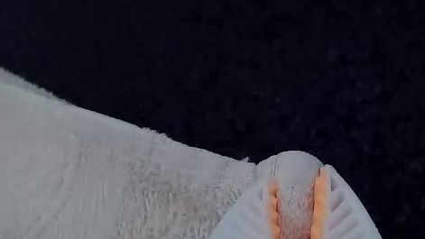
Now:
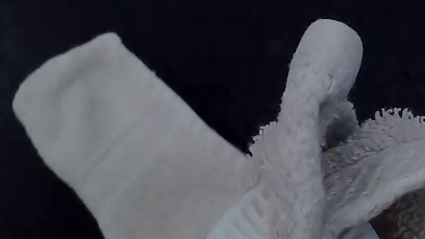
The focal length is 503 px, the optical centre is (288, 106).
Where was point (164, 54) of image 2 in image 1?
out of view
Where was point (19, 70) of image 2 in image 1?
out of view
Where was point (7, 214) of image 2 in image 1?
out of view
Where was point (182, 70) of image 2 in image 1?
out of view
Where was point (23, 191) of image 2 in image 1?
out of view
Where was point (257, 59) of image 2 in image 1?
out of view
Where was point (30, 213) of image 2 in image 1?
out of view
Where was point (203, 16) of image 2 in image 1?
out of view
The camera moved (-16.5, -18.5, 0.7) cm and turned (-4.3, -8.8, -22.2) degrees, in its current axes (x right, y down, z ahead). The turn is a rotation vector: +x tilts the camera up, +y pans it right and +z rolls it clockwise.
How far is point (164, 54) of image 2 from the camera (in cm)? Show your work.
Same point in image 1: out of view, so can't triangulate
Depth by eye: about 31.5 cm
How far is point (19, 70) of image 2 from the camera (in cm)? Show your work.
Same point in image 1: out of view, so can't triangulate
Depth by eye: about 33.9 cm
